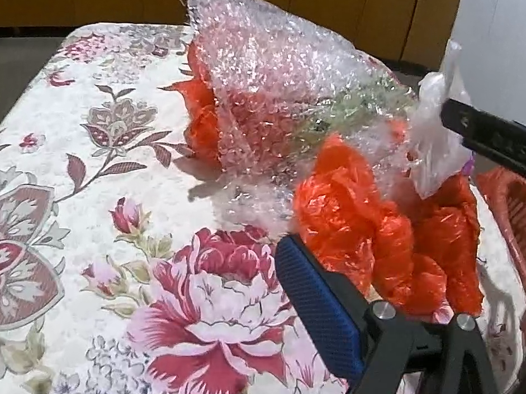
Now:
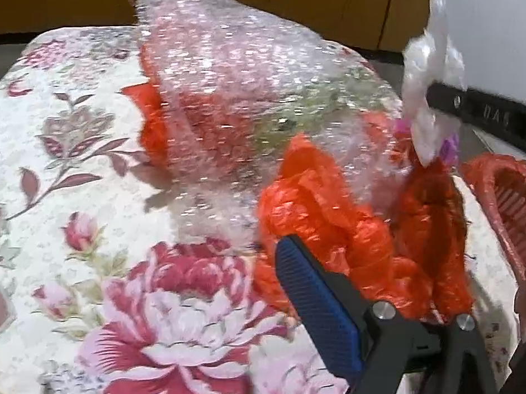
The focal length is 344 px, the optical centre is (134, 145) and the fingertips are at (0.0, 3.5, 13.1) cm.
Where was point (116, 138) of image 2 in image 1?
[159, 130]
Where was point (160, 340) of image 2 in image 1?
[203, 318]
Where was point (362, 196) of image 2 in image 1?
[387, 193]
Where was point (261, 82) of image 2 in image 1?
[300, 85]
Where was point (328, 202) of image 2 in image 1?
[359, 196]
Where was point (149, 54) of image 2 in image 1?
[199, 52]
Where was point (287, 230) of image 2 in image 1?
[319, 221]
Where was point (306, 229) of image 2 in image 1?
[337, 220]
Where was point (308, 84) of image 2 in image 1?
[342, 90]
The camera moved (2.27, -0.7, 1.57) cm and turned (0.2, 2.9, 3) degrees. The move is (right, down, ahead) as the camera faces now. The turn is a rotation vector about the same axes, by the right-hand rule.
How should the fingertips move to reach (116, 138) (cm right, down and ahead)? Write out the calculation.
Same point in image 1: (159, 130)
Lens distortion: small
Without the rotation = (159, 130) rotated by (-0.2, -2.9, -3) degrees = (141, 130)
Parallax in x = 141 − 116 = 25 px
Pixels from centre = 141 − 134 = 7 px
Depth = (focal length × move right − pixels from centre × move ahead) ÷ parallax = (344 × 2.27 − 7 × 1.57) ÷ 25 = (780.88 − 10.99) ÷ 25 = 769.89 ÷ 25 = 30.8 cm
Right of the camera = (x − centre x) × depth ÷ focal length = (116 − 134) × 30.8 ÷ 344 = -1.6 cm
Down from the camera = (y − centre y) × depth ÷ focal length = (138 − 145) × 30.8 ÷ 344 = -0.6 cm
From the fingertips = (right, down, depth) − fingertips = (-1.6, -0.6, 30.8) − (0.0, 3.5, 13.1) = (-1.6, -4.1, 17.7) cm
Between the fingers? no
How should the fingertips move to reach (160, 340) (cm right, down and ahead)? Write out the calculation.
Same point in image 1: (203, 318)
Lens distortion: too large to triangulate
Depth by eye ≈ 17.1 cm
Right of the camera ≈ 1.5 cm
Down from the camera ≈ 11.0 cm
From the fingertips = (right, down, depth) − fingertips = (1.5, 11.0, 17.1) − (0.0, 3.5, 13.1) = (1.5, 7.5, 4.0) cm
Between the fingers? no
